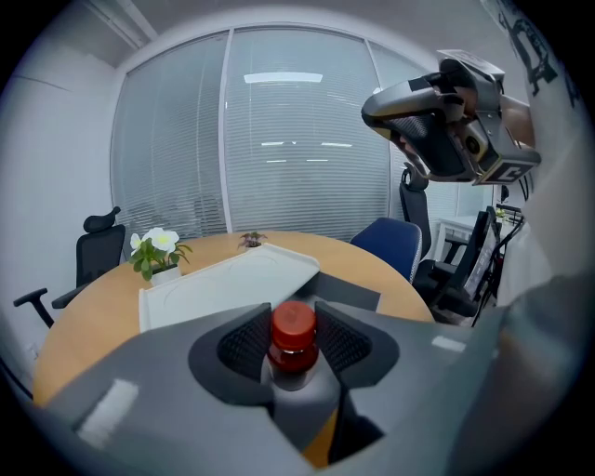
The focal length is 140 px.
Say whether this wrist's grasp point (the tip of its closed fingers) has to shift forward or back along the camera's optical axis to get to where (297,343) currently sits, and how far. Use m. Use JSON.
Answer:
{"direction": "back", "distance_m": 0.032}

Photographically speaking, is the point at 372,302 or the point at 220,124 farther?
the point at 220,124

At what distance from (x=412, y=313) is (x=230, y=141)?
103.5cm

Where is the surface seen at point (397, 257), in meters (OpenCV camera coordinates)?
(0.445, 0.096, 0.518)

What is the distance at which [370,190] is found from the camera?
0.866 m

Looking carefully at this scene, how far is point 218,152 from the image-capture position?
694 mm

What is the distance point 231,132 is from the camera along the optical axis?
0.673m

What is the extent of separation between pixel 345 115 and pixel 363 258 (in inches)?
36.05

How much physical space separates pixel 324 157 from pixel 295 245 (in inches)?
23.61

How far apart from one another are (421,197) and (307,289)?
3.459 feet

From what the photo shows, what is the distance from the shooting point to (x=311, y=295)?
9.92 inches

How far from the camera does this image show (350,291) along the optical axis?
0.664 feet

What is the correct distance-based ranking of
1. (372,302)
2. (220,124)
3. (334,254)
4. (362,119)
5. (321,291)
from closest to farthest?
1. (372,302)
2. (321,291)
3. (334,254)
4. (220,124)
5. (362,119)

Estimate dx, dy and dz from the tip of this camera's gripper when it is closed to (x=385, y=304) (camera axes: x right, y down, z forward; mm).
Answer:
(157, 72, 102)

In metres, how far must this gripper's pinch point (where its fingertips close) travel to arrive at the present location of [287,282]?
0.089

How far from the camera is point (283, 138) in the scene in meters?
0.723

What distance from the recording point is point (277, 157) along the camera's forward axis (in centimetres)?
75.2

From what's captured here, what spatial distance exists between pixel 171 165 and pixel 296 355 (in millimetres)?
1118

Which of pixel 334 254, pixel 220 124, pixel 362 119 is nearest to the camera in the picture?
pixel 334 254

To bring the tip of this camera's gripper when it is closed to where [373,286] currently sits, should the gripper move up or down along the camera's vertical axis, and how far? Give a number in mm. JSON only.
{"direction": "down", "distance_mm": 57}

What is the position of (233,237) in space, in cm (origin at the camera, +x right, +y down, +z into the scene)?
(-32.3, 0.9, 71.2)

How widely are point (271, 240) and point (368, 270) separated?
0.429m

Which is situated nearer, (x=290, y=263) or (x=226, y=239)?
(x=290, y=263)

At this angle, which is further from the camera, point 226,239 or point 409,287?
point 226,239

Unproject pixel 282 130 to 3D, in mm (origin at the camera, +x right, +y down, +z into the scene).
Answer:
(-71, -624, 709)

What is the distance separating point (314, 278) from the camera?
0.242 meters

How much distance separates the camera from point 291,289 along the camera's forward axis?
0.183m
